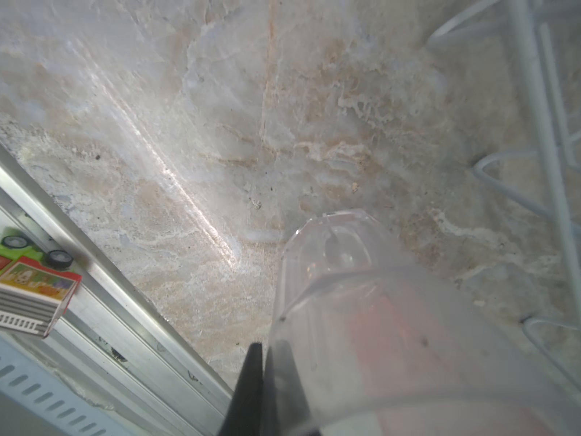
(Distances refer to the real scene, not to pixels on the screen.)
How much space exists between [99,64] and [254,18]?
0.075 m

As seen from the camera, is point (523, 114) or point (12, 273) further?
point (523, 114)

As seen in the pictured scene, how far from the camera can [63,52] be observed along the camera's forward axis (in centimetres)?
10.3

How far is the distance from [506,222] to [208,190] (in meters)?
0.199

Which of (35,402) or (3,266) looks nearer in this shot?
(3,266)

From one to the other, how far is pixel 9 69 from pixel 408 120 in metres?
0.199

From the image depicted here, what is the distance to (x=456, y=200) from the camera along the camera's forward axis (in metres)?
0.167

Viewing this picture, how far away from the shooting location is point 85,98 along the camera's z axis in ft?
0.363

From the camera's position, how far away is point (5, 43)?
9.8 centimetres

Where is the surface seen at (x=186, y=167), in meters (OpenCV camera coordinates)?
(-0.058, -0.026, 0.130)

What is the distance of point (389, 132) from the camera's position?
14.3 cm

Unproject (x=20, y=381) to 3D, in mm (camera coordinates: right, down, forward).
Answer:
(-199, 113, 161)

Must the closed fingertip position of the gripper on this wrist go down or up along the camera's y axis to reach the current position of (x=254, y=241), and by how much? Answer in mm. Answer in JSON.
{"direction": "up", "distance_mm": 36}

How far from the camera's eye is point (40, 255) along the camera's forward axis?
12.8 centimetres

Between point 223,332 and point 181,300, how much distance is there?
0.129ft

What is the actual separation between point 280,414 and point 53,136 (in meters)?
0.155

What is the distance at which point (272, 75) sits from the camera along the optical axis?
0.122m

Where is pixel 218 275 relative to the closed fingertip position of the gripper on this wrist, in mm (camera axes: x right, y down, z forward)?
(-38, -15, 65)

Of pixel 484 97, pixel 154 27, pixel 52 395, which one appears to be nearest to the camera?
pixel 154 27

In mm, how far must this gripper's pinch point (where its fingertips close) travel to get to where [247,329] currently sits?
92

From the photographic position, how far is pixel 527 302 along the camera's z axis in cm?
21.4

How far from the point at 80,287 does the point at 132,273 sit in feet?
0.116

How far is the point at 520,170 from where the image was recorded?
0.546 feet

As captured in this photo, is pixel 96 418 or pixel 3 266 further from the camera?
pixel 96 418

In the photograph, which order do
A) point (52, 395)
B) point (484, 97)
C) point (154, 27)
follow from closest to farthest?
1. point (154, 27)
2. point (484, 97)
3. point (52, 395)

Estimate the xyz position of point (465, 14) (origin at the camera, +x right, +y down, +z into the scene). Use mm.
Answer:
(84, -93, 127)

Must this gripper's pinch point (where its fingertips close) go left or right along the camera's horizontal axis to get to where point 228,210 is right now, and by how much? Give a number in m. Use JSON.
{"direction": "left", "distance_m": 0.028}
